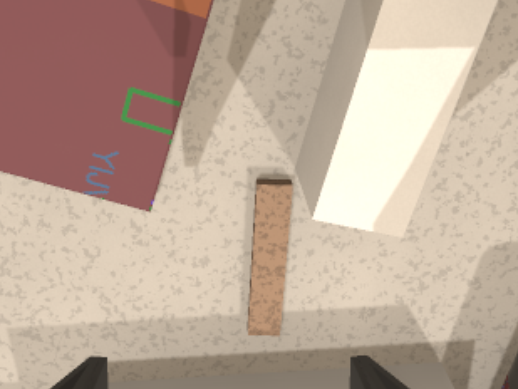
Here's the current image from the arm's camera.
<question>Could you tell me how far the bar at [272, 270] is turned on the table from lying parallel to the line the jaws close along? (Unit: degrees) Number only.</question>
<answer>88</answer>
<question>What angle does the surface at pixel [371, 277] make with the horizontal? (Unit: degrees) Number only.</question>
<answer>0</answer>
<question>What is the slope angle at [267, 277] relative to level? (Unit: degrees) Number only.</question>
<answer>0</answer>
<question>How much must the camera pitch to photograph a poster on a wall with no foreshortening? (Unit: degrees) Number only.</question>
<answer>66</answer>
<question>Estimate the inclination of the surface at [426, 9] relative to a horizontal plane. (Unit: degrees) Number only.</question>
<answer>0</answer>
